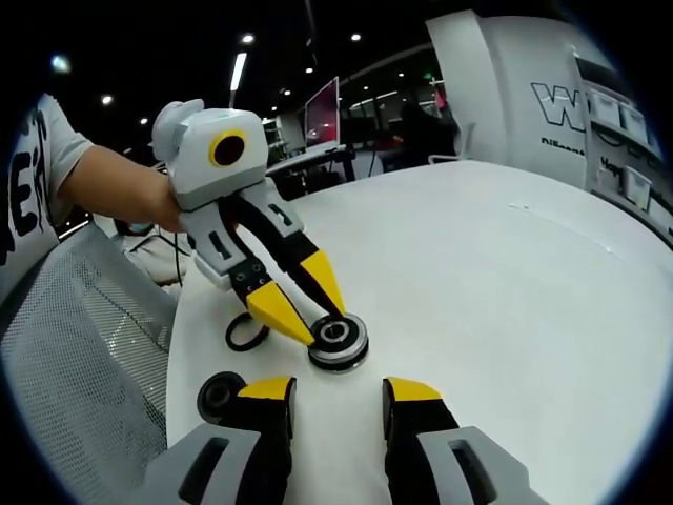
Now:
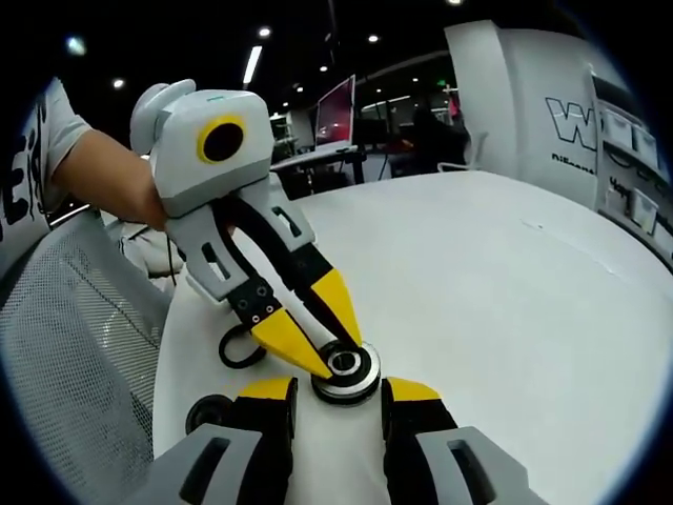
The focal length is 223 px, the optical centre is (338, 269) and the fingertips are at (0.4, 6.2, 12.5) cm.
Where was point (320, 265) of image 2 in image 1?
[308, 248]
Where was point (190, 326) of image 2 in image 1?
[200, 315]
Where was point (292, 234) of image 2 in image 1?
[285, 224]
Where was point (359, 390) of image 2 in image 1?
[348, 354]
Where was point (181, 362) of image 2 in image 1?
[192, 346]
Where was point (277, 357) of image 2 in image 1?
[273, 330]
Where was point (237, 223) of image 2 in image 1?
[240, 220]
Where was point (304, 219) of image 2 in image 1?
[294, 212]
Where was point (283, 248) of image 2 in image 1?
[277, 235]
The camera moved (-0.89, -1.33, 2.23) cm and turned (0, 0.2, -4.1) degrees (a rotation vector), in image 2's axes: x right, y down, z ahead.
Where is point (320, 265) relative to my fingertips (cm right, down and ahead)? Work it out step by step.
In image 1: (308, 248)
Lens distortion: small
Corrected for the turn = (308, 248) rotated by (0, -0.2, 4.1) degrees = (309, 246)
Parallax in y = 246 - 265 = -19 px
Pixels from centre = 246 - 269 = -23 px
Depth = (focal length * move down - pixels from centre * move ahead) / parallax = (223 * (-1.33) - (-23) * 2.23) / (-19) = (-296.59 - (-51.29)) / (-19) = -245.3 / (-19) = 12.9 cm
Right of the camera = (x - centre x) * depth / focal length = (320 - 338) * 12.9 / 223 = -1.0 cm
Down from the camera = (y - centre y) * depth / focal length = (265 - 269) * 12.9 / 223 = -0.2 cm
Offset = (right, down, depth) - fingertips = (-1.0, -0.2, 12.9) - (0.4, 6.2, 12.5) = (-1.4, -6.4, 0.4) cm
If I closed now, would that point be between the fingertips? no
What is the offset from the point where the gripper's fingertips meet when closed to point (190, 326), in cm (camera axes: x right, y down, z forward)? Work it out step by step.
In image 1: (200, 315)
Lens distortion: too large to triangulate
Depth ≈ 18.9 cm
Right of the camera ≈ -15.3 cm
Down from the camera ≈ 6.0 cm
Offset = (right, down, depth) - fingertips = (-15.3, 6.0, 18.9) - (0.4, 6.2, 12.5) = (-15.7, -0.2, 6.4) cm
If I closed now, would that point be between the fingertips? no
